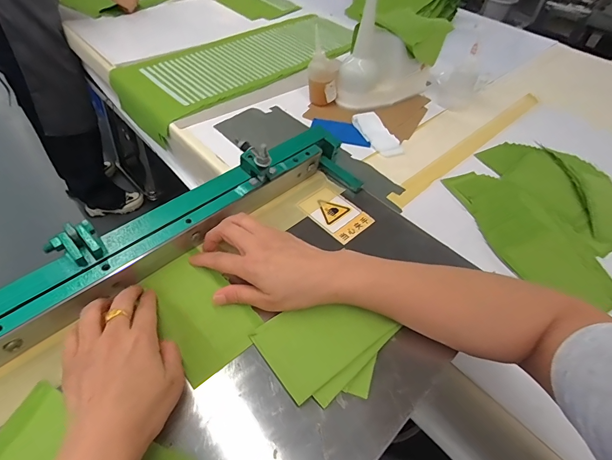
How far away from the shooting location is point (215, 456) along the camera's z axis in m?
0.280

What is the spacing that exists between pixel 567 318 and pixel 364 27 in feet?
2.225

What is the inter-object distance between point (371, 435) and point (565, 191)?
0.615 meters

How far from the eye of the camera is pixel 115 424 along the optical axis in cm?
23.6

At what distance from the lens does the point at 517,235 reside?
0.608 meters

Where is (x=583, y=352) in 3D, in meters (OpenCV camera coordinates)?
(0.215, 0.095, 0.288)

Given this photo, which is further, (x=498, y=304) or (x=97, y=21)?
(x=97, y=21)

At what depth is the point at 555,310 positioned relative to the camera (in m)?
0.318

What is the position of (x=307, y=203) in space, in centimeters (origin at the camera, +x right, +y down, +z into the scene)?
(0.1, -3.5, 46.3)

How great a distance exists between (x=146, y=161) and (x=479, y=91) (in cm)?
134.4

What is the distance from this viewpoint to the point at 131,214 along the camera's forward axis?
5.351 feet

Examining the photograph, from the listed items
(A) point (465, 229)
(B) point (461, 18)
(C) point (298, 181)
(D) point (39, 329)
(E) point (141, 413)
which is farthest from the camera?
(B) point (461, 18)

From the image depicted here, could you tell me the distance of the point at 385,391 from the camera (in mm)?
325

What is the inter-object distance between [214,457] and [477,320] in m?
0.249

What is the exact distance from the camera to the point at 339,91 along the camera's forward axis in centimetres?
86.9

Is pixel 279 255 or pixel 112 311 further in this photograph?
pixel 279 255

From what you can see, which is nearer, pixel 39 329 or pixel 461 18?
pixel 39 329

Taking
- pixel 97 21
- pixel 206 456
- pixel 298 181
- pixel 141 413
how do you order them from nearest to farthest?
pixel 141 413 < pixel 206 456 < pixel 298 181 < pixel 97 21

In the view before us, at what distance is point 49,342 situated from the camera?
1.028 ft

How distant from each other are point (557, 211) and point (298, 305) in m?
0.556

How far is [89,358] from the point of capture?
26.5 centimetres

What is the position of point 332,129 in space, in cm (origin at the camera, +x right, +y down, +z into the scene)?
(6.0, -23.0, 81.7)

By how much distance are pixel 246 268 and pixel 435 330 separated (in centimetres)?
18.7
